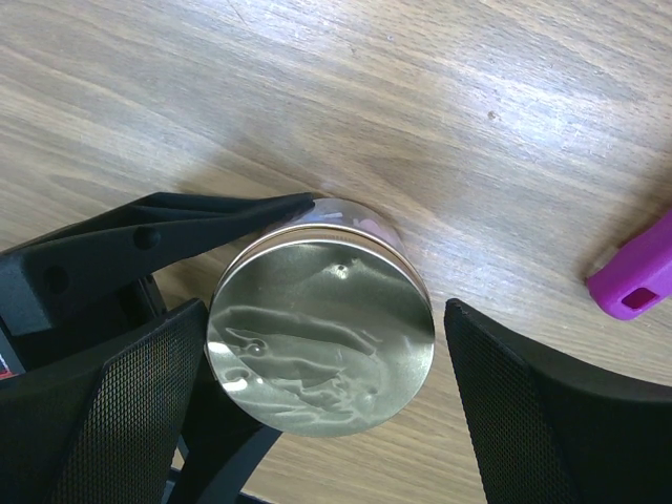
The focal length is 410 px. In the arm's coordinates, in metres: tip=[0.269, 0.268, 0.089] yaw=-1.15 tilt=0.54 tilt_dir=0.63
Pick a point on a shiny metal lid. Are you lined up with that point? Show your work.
Shiny metal lid: at (319, 335)
Where the gripper would land: (322, 308)
Offset right in the picture ≈ -0.001 m
Offset up in the picture ≈ -0.009 m
Picture right, in the arm's axes = (cos(yaw), sin(yaw)) = (cos(-1.15), sin(-1.15)) = (0.408, -0.913)
Picture up, in the arm's axes = (-sin(yaw), cos(yaw)) = (0.913, 0.408)
Move = offset right × picture right + offset up × picture up = -0.001 × (0.408, -0.913) + (-0.009) × (0.913, 0.408) = (-0.009, -0.003) m
Target = tip + move = (0.269, 0.268) + (-0.009, -0.003) = (0.260, 0.265) m
Length of the move = √((-0.009)² + (-0.003)²) = 0.009 m
Lined up (within 0.02 m)? 0.009 < 0.02, so yes
